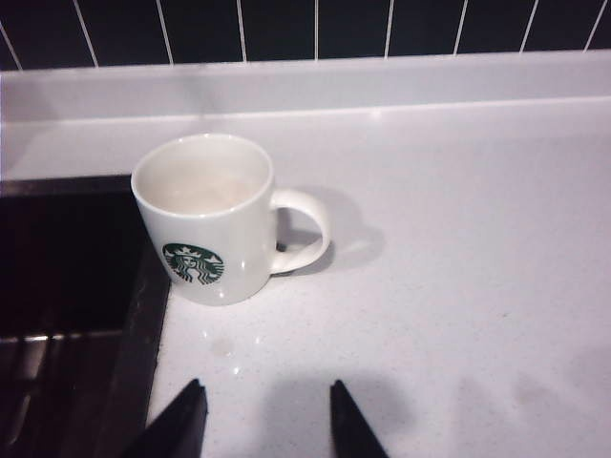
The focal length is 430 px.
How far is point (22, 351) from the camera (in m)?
0.493
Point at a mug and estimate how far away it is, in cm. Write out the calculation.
Location: (208, 199)
Edge pixels: (194, 135), (265, 281)
Apparent size = sqrt((265 - 194)^2 + (281 - 135)^2) = 162 px
Real size: about 11.2 cm
Distance from the camera = focal length * real size / apparent size = 430 * 11.2 / 162 = 29.7 cm
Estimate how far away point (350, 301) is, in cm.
31.0
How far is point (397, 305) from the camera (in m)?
0.307
